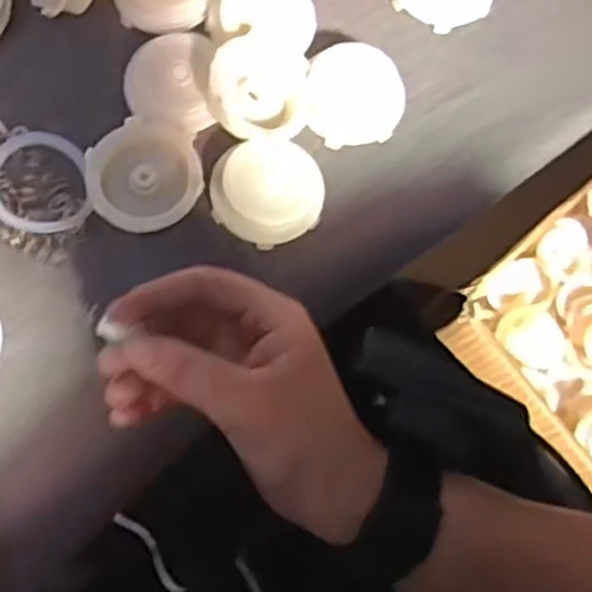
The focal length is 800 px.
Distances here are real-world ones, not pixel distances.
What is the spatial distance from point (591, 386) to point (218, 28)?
591 mm

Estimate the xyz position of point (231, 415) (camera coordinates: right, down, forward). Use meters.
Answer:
(-0.024, 0.043, 0.298)

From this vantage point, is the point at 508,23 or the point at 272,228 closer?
the point at 272,228

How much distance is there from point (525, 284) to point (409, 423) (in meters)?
0.558

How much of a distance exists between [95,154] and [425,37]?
18.8 cm

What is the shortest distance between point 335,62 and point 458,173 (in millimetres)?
84

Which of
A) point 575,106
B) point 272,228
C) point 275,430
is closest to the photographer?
point 275,430

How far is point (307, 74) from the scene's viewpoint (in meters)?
0.390

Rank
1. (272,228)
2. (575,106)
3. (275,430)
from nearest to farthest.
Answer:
(275,430) < (272,228) < (575,106)

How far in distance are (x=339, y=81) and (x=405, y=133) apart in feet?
0.143

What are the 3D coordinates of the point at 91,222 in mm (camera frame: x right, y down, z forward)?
(-98, -35, 371)

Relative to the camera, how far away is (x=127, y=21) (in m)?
0.400

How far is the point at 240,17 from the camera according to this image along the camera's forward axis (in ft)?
1.268

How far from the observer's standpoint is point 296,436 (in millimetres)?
301

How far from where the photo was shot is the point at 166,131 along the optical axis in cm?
37.4

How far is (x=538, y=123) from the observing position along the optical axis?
16.38 inches

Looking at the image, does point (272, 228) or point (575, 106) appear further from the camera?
point (575, 106)

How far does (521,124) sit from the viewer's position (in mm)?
415

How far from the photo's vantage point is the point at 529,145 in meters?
0.413

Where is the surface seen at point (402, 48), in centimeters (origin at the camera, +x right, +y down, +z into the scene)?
(5.7, -13.3, 42.1)

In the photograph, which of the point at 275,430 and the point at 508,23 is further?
the point at 508,23

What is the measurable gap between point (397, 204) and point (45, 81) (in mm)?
187

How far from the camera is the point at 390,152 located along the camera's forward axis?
405 mm
